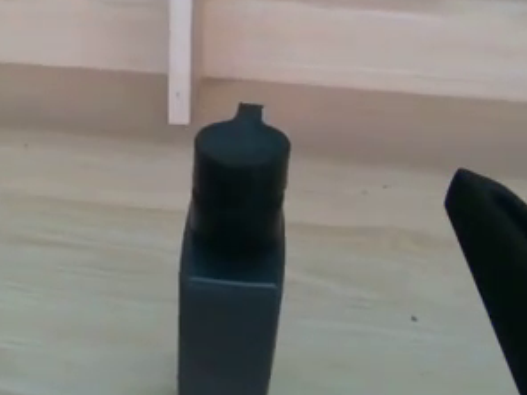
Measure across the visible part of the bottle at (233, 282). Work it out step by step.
Actual size: about 3.3 cm
Edges: (178, 278), (281, 287)
Apparent size = sqrt((281 - 178)^2 + (287 - 278)^2) = 103 px
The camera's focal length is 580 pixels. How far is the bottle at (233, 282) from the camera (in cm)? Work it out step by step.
Depth = focal length * actual size / apparent size = 580 * 3.3 / 103 = 18.6 cm
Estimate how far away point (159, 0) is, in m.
0.53
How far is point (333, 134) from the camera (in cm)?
46.9
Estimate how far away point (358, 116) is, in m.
0.49
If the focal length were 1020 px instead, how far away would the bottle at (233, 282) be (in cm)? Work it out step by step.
Depth = focal length * actual size / apparent size = 1020 * 3.3 / 103 = 32.7 cm
